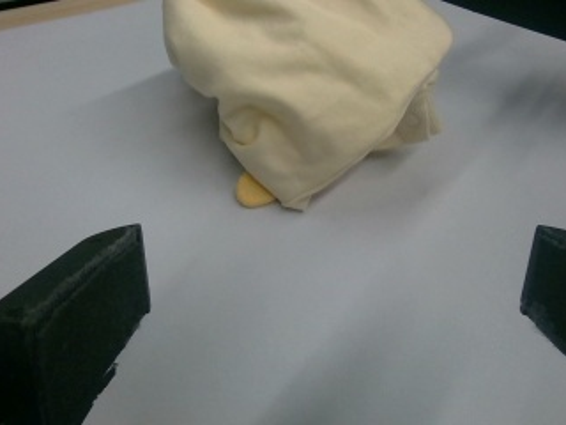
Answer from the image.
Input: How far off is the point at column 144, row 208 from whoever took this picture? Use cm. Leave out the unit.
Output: 21.0
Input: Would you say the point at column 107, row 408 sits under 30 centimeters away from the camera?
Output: yes
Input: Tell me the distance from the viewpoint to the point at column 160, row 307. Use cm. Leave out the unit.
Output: 17.1
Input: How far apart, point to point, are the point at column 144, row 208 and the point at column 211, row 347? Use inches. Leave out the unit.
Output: 3.5
